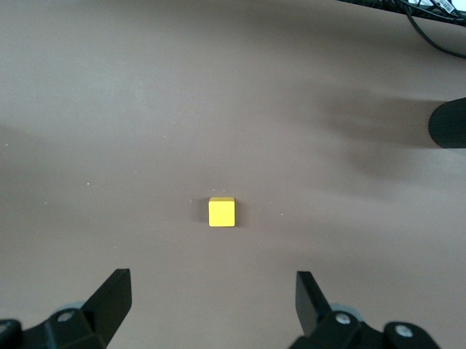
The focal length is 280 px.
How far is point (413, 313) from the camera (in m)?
0.608
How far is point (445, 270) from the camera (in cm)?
59.6
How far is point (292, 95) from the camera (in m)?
0.564
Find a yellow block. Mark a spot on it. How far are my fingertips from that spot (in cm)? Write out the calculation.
Where the fingertips would meet: pixel (216, 278), depth ≈ 16.4 cm
Yellow block: pixel (220, 206), depth ≈ 54.1 cm
Forward = object depth − fingertip depth = 54.1 − 16.4 = 37.7 cm
Right of the fingertips ≈ -1.6 cm
Down from the fingertips ≈ 0.0 cm
Distance = √(forward² + right² + down²) = √(37.7² + (-1.6)² + 0.0²) = 37.7 cm
